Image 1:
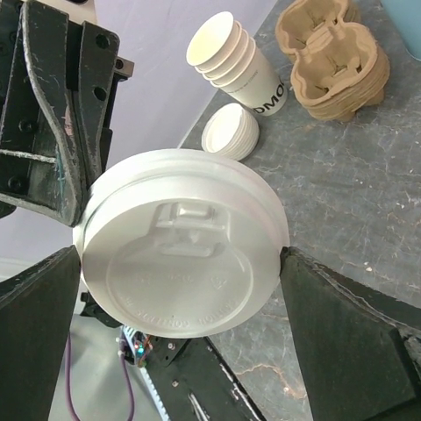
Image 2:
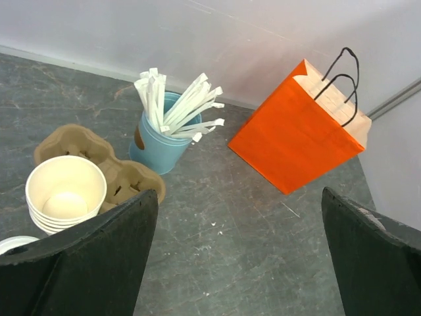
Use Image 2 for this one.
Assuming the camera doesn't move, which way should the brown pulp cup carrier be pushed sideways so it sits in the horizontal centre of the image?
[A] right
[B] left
[A]
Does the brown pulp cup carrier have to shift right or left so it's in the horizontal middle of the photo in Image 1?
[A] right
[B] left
[B]
